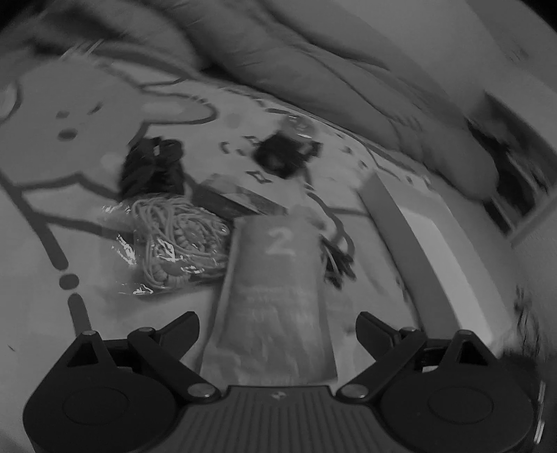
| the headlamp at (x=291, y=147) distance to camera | 324 mm. |
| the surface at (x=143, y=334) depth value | 87 mm. |
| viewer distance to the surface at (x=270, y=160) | 340 mm. |
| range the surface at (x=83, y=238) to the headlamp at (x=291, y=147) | 269 mm. |
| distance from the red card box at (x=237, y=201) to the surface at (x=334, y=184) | 225 mm. |
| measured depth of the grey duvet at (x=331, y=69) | 624 mm. |
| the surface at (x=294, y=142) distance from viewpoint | 322 mm. |
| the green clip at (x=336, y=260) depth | 253 mm. |
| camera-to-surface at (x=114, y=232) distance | 173 mm. |
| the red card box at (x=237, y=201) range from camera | 223 mm. |
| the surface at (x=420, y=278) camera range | 295 mm. |
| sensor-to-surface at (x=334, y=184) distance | 398 mm. |
